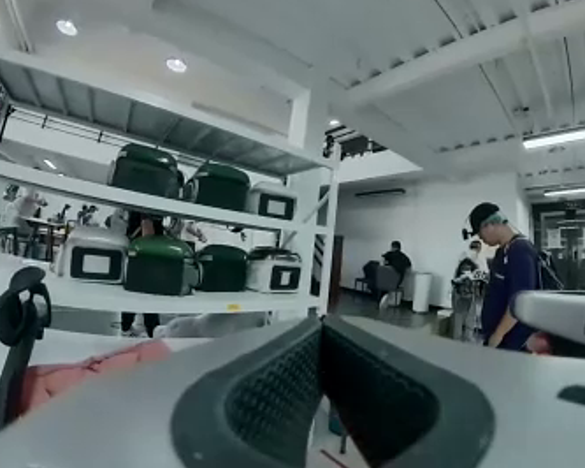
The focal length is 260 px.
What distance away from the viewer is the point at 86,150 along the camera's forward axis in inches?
185.03

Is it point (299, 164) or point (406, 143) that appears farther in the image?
point (406, 143)

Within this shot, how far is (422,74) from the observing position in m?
1.583

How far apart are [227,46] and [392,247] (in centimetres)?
412.3

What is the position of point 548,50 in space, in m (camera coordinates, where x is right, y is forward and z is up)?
(1.896, 1.126, 1.254)

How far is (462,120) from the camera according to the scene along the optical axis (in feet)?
7.886

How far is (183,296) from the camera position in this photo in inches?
47.13

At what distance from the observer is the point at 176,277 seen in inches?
46.24

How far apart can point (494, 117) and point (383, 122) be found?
4.078ft

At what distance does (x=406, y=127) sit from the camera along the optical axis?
2.821 metres

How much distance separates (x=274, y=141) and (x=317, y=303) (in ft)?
3.070

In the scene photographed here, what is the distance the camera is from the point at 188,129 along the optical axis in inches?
49.28

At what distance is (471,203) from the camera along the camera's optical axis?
376.4 cm

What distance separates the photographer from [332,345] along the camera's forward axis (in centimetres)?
10.8

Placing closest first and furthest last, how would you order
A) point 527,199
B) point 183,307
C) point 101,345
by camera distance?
1. point 183,307
2. point 101,345
3. point 527,199

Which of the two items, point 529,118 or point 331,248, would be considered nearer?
point 331,248

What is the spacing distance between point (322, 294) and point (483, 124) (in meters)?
2.633

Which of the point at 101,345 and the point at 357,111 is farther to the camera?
the point at 357,111

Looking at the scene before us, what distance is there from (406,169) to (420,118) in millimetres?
1175

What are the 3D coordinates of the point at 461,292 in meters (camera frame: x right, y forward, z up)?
(2.416, 3.487, -0.946)

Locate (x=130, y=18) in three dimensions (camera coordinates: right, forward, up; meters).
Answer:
(-1.122, 1.255, 1.357)

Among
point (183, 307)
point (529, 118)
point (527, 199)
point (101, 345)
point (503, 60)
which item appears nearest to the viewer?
point (183, 307)

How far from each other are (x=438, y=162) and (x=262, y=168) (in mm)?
2797
